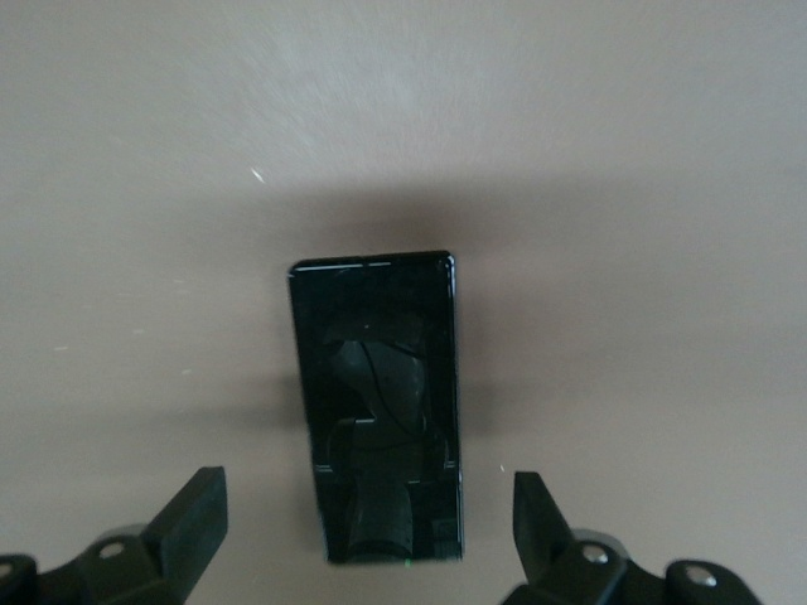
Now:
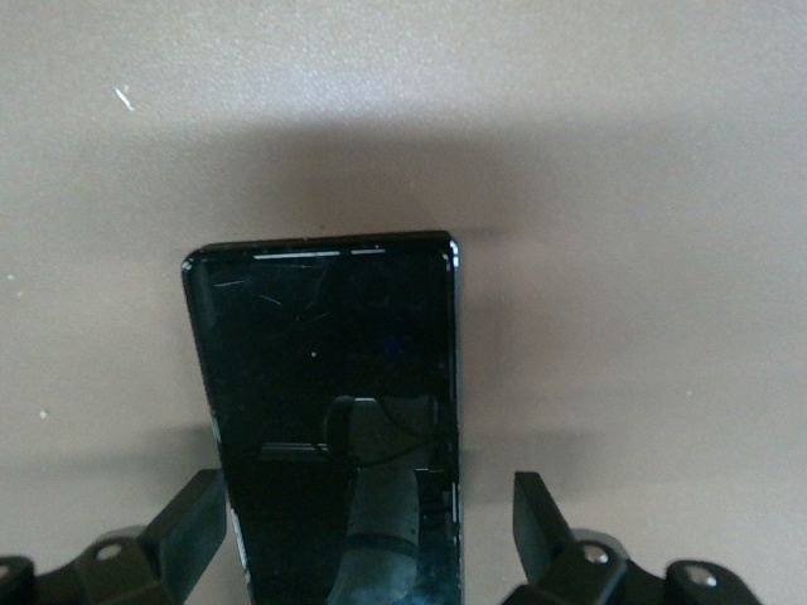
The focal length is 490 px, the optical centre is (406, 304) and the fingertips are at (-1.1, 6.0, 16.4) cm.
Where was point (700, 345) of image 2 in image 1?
[634, 323]
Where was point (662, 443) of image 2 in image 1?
[608, 391]
